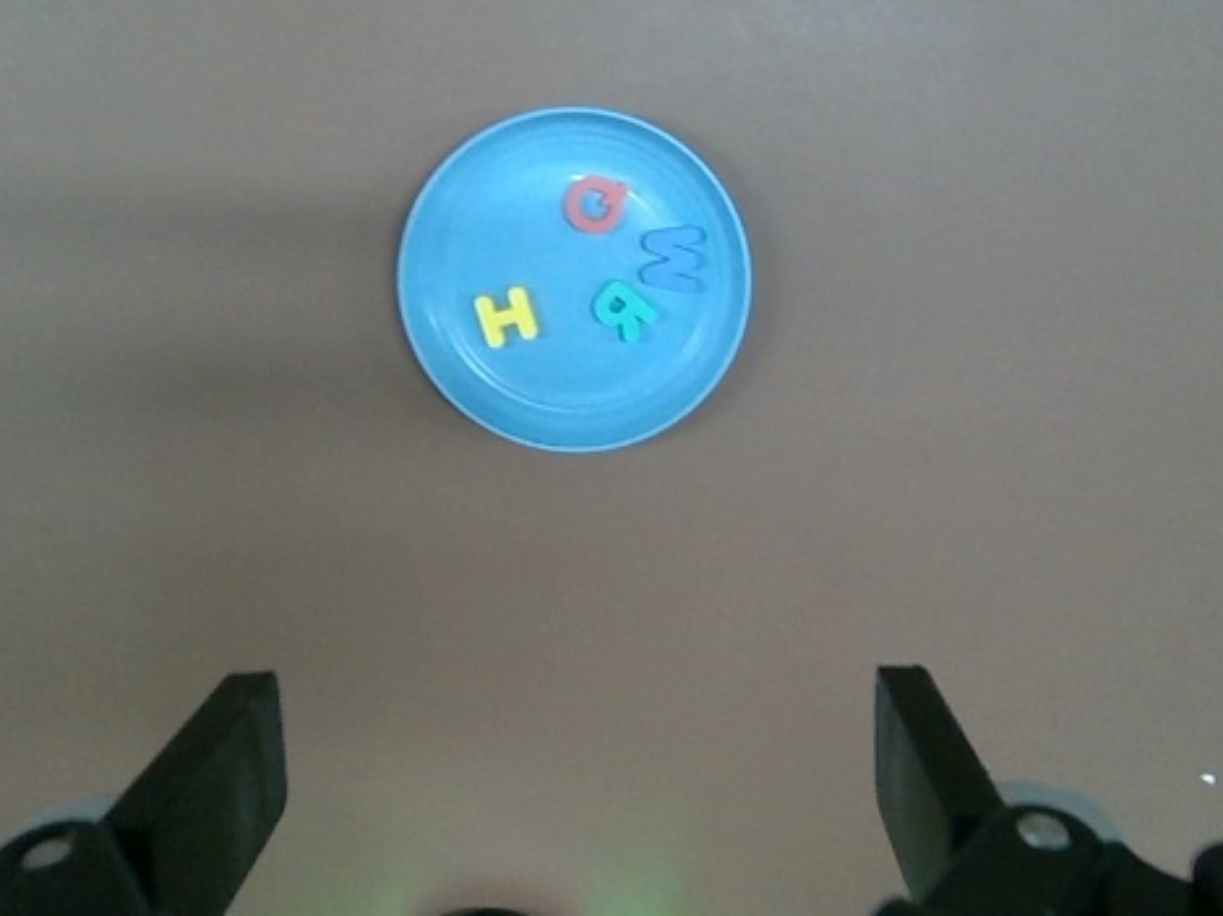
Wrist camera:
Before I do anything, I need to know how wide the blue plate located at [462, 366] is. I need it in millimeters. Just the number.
200

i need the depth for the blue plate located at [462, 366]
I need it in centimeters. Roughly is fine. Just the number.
59

